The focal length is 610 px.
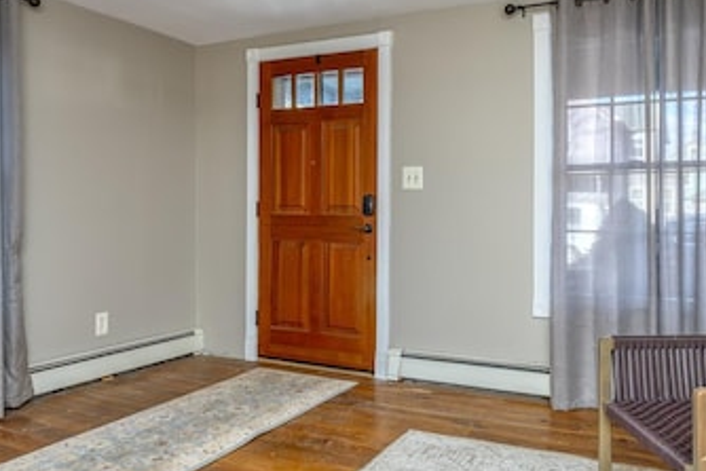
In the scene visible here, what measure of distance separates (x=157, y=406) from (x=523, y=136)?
8.12ft

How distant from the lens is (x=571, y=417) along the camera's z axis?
3.09 m

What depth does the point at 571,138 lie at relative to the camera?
3.19 meters

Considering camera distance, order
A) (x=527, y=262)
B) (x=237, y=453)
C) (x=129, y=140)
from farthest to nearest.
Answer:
(x=129, y=140), (x=527, y=262), (x=237, y=453)

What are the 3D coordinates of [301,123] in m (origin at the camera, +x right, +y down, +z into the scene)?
(-0.34, -0.77, 4.15)

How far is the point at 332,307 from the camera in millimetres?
4076

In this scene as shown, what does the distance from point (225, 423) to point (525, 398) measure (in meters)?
1.62

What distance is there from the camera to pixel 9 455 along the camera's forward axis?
2.78 meters

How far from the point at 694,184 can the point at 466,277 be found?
135 cm

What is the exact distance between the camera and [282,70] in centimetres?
421

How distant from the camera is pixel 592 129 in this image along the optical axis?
312 centimetres

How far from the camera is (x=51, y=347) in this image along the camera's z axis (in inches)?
146

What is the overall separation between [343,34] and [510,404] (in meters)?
2.49

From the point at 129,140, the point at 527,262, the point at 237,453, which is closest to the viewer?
the point at 237,453

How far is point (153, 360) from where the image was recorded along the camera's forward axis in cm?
430

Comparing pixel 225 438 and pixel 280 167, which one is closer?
pixel 225 438

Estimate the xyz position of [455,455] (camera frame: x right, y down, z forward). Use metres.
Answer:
(0.45, 0.93, 2.61)

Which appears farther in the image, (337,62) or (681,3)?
(337,62)

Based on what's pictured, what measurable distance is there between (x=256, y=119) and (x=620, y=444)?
3.03 m

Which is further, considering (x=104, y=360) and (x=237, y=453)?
(x=104, y=360)

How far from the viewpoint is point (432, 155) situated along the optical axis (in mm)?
3690

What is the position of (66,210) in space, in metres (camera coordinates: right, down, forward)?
(-1.66, -0.16, 3.75)

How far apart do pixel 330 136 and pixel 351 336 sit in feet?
4.32
